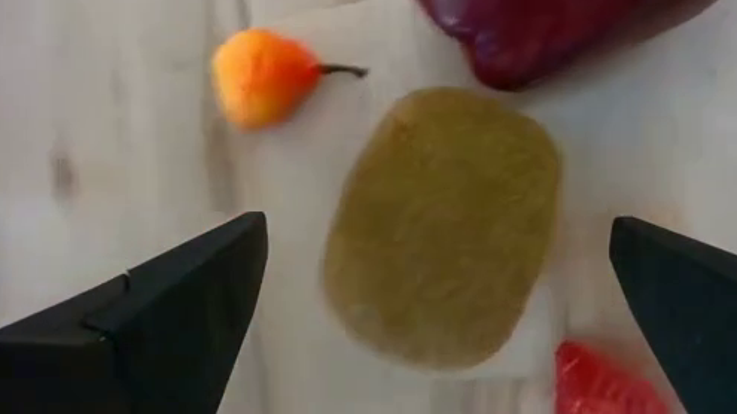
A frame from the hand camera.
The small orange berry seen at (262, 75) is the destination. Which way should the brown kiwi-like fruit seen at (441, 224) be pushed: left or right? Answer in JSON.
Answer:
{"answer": "left"}
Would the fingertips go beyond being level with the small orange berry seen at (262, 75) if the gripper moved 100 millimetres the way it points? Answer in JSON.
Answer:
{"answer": true}
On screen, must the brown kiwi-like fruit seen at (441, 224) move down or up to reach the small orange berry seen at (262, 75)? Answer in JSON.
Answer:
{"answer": "up"}
